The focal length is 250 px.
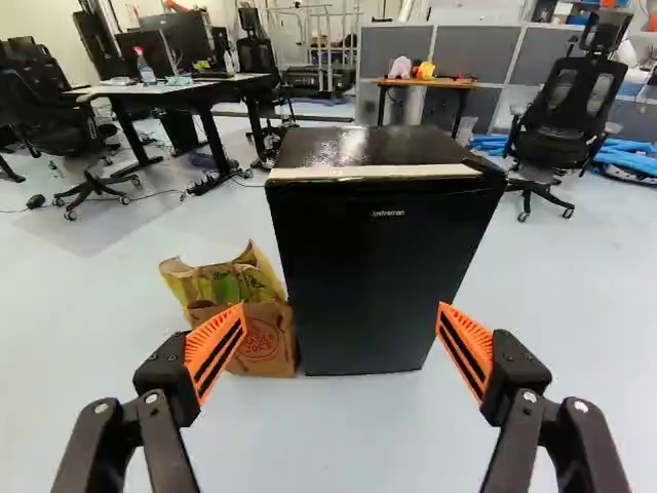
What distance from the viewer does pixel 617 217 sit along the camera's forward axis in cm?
178.0

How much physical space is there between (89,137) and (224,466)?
6.999 ft

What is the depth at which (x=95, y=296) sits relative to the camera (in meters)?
1.231

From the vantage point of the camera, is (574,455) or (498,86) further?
(498,86)

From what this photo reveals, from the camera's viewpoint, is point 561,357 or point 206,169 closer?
point 561,357

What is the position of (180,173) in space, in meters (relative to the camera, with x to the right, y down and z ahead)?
(-1.589, -0.839, 2.434)

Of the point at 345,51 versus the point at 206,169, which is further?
the point at 345,51

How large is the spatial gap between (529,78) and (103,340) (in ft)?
13.106

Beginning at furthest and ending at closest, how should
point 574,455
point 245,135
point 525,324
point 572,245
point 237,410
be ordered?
point 245,135 → point 572,245 → point 525,324 → point 237,410 → point 574,455

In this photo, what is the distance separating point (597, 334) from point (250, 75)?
271.5 cm

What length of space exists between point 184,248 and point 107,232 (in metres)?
0.654

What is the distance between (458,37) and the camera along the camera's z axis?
2423 millimetres

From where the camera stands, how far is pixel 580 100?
134.3 cm

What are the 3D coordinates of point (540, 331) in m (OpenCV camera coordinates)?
(0.878, 0.324, 1.057)

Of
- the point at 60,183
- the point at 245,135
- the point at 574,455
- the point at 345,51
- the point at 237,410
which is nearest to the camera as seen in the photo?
the point at 574,455

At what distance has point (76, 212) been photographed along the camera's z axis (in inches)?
74.44

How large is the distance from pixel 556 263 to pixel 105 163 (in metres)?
4.125

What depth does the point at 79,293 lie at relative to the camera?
49.09 inches

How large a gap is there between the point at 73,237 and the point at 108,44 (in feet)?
10.884

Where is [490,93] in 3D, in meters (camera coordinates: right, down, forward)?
(1.658, -1.789, 2.654)

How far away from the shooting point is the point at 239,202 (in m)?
1.957

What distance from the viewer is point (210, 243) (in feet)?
5.111

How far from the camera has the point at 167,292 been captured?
125.1 centimetres
